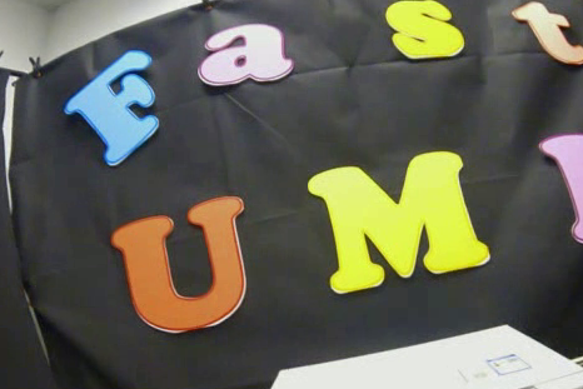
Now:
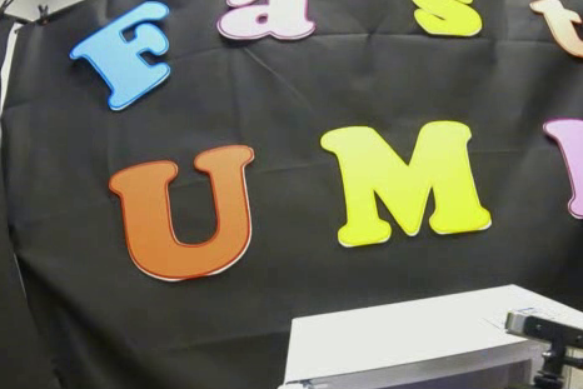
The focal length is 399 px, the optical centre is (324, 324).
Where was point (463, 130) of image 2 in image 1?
[454, 160]
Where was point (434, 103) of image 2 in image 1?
[421, 133]
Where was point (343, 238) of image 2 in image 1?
[336, 285]
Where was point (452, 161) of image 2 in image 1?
[444, 195]
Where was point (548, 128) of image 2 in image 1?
[544, 147]
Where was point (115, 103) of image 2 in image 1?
[111, 158]
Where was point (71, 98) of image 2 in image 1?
[71, 153]
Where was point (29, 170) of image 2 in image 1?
[38, 227]
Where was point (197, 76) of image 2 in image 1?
[184, 127]
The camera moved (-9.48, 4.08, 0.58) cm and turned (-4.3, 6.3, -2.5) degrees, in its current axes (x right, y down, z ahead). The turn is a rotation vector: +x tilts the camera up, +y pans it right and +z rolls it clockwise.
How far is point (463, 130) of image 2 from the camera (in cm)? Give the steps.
Same point in image 1: (454, 160)
Lens distortion: too large to triangulate
Estimated depth ≈ 76.1 cm
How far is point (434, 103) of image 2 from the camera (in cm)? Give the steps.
Same point in image 1: (421, 133)
Lens distortion: too large to triangulate
Estimated depth ≈ 74.3 cm
